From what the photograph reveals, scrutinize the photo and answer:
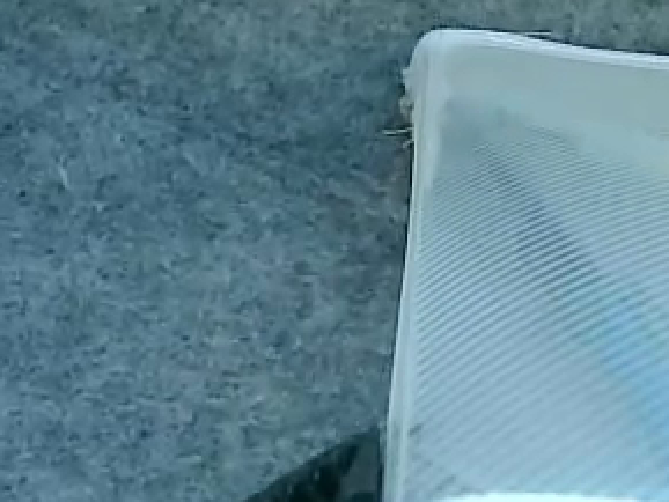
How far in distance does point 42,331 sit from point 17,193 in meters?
0.04

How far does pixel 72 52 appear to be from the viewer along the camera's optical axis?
0.950 ft

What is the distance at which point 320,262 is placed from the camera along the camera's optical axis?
272mm

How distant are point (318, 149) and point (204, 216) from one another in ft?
0.11

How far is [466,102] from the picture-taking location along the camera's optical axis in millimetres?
273

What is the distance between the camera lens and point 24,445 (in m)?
0.26

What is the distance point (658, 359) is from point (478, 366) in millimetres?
43

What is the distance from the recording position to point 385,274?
0.27 meters

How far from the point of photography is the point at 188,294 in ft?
0.89

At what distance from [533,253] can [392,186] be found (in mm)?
45

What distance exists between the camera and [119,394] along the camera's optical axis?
0.870 feet

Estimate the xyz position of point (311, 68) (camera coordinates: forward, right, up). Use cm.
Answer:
(28.6, -0.6, 4.9)

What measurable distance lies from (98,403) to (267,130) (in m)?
0.08

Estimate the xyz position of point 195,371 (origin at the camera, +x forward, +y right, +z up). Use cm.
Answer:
(26.6, -3.5, -3.0)

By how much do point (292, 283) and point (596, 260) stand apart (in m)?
0.08

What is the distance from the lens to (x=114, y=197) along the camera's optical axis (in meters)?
0.28

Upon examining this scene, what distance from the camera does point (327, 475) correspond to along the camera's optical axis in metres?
0.13

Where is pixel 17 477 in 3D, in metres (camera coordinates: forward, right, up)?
(0.261, -0.077, -0.056)
